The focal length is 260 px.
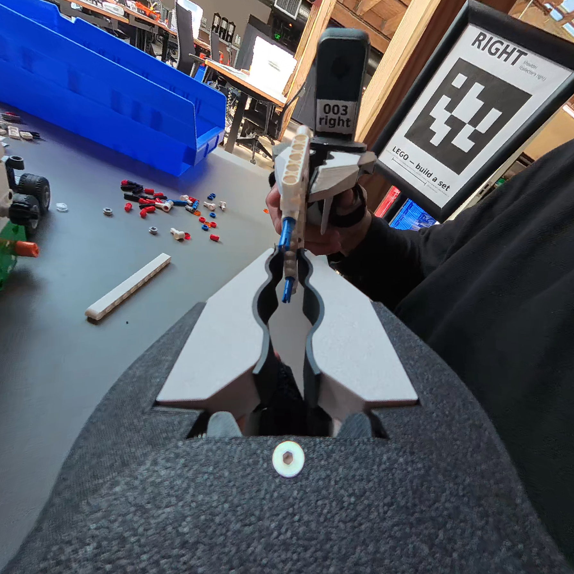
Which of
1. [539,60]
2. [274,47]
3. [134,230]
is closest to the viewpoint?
[134,230]

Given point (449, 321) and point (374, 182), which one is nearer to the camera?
point (449, 321)

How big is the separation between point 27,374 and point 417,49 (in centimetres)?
84.7

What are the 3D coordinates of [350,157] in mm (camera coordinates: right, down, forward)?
(53, -109, 210)

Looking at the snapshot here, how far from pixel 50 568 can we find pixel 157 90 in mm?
397

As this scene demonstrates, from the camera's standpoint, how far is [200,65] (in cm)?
246.4

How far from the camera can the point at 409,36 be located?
22.32 inches

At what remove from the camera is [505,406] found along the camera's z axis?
7.86 inches

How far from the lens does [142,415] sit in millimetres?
62

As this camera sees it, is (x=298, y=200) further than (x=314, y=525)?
Yes

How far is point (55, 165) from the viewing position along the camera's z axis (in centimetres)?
27.9

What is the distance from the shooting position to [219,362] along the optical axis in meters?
0.07

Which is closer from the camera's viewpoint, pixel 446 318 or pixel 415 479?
pixel 415 479

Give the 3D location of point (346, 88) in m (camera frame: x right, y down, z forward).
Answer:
(0.054, -0.181, 0.228)

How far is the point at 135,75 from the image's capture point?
29.4cm

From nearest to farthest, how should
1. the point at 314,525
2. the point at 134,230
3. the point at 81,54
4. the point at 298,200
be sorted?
the point at 314,525 → the point at 298,200 → the point at 134,230 → the point at 81,54

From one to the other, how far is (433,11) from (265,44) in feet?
11.81

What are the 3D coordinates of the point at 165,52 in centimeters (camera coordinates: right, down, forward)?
(-192.6, -375.0, 404.4)

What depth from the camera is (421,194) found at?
22.39 inches

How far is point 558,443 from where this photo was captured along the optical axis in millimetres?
168

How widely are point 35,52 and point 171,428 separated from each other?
44.7 centimetres

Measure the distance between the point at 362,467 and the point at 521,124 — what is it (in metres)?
0.64

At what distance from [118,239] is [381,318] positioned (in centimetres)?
24.6
